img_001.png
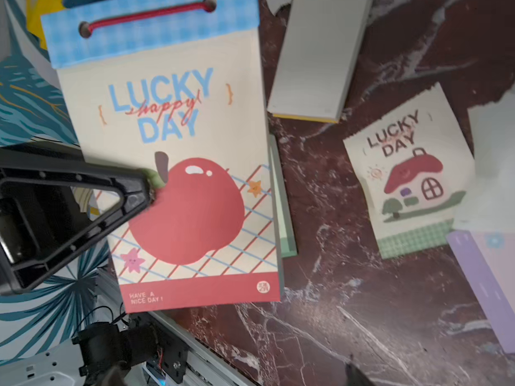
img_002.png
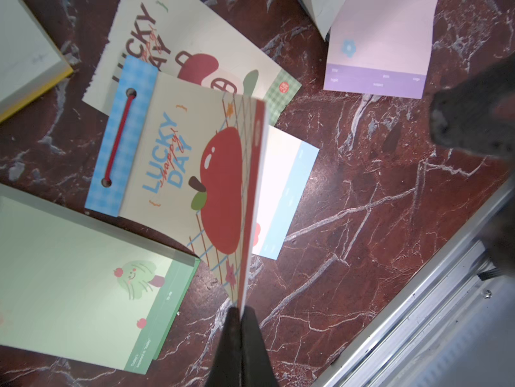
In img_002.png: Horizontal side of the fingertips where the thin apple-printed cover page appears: left
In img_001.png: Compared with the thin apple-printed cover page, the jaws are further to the right in the image.
